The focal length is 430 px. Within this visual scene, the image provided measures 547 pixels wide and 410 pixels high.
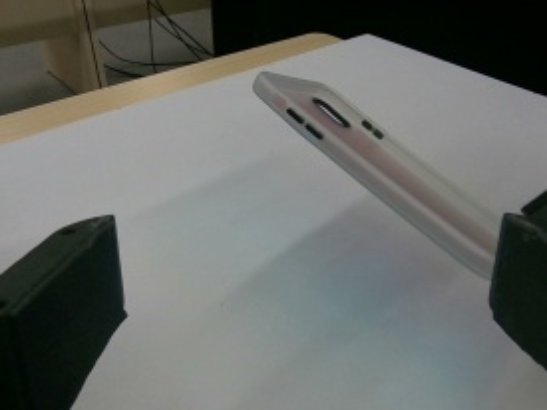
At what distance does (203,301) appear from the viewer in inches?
10.02

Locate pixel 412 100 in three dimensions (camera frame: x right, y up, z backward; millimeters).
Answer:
(152, 114, -469)

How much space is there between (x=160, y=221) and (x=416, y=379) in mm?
193

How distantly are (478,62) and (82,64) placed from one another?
141.2cm

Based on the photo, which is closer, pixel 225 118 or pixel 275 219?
pixel 275 219

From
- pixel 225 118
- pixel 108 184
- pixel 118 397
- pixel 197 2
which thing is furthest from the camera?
pixel 197 2

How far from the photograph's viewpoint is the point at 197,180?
0.348 metres

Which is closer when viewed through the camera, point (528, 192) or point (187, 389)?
point (187, 389)

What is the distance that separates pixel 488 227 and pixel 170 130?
0.292 m

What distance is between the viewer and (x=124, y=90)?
1.680ft

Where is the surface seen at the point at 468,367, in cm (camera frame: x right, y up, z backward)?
(10.5, -8.8, -23.3)

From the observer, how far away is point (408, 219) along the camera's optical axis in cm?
17.9

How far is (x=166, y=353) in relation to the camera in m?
0.226

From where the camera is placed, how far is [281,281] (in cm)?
27.1

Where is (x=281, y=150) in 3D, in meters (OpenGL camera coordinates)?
(0.007, 0.049, -0.389)

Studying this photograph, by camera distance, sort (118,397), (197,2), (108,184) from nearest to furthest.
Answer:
1. (118,397)
2. (108,184)
3. (197,2)

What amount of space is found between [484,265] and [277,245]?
14.8 cm

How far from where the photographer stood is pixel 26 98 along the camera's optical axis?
6.120 feet

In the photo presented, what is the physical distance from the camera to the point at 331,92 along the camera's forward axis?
27.1 cm

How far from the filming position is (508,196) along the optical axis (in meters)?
0.349

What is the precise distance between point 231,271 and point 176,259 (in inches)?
1.48

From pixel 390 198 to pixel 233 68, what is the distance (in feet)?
1.435

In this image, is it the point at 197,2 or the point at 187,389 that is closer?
the point at 187,389
